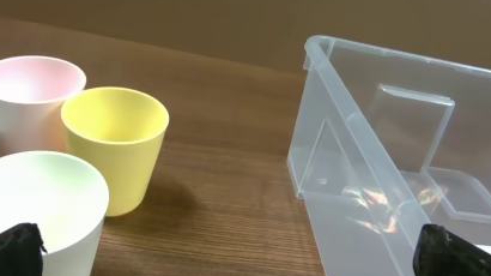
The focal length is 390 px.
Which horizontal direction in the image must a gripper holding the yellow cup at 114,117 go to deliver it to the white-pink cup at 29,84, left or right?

left

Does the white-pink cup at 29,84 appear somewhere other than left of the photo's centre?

no

